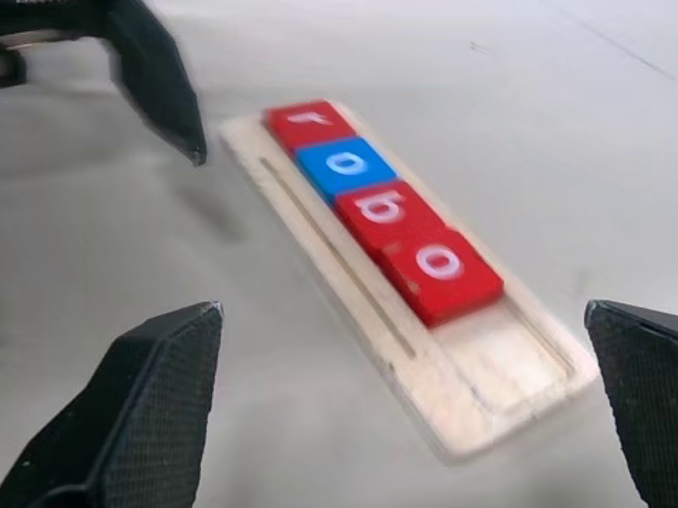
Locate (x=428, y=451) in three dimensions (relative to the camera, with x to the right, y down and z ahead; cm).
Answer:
(2.4, 5.3, 14.9)

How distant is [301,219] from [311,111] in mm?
63

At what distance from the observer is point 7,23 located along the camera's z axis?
0.173 meters

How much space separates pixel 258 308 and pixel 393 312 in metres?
0.043

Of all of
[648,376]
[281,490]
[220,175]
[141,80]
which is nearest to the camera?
[648,376]

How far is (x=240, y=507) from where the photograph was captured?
0.136m

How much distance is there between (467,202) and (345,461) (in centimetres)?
12.0

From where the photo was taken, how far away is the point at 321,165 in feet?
0.716

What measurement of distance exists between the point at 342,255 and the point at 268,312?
0.111 feet

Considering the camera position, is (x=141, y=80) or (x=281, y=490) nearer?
(x=281, y=490)

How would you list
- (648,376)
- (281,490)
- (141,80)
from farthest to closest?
(141,80) > (281,490) > (648,376)

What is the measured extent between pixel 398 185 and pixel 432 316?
0.062 m

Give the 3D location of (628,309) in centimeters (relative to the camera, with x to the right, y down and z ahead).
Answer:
(4.7, 0.9, 9.0)

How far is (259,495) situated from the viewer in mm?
138

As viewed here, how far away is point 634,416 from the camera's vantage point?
0.278ft

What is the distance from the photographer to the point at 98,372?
0.228 feet

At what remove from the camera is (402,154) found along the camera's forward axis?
24.5 centimetres

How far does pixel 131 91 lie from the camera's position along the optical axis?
0.590ft

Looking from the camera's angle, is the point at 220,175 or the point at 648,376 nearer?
the point at 648,376

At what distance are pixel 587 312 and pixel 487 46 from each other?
27.2 centimetres

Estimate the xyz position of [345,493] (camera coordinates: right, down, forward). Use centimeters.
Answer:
(0.2, 6.0, 14.0)

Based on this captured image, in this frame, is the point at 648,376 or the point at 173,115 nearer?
the point at 648,376

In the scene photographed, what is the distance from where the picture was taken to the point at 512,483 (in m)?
0.143
